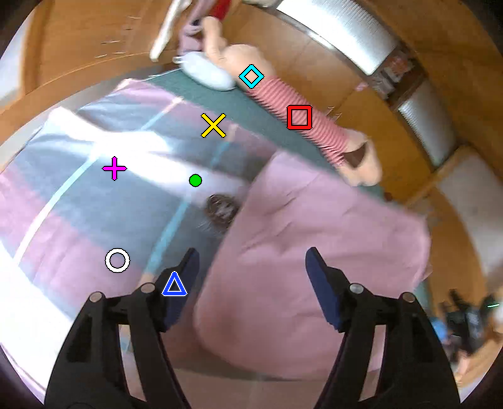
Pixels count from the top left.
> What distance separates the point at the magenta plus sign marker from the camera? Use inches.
10.9
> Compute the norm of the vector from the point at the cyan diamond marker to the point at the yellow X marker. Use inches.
14.1
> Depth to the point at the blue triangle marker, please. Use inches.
3.1
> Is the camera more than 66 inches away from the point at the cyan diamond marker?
no
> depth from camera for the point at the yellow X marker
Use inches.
20.0
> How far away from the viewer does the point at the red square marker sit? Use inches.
30.5
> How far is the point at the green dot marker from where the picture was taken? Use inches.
13.9
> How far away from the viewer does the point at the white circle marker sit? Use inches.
8.2
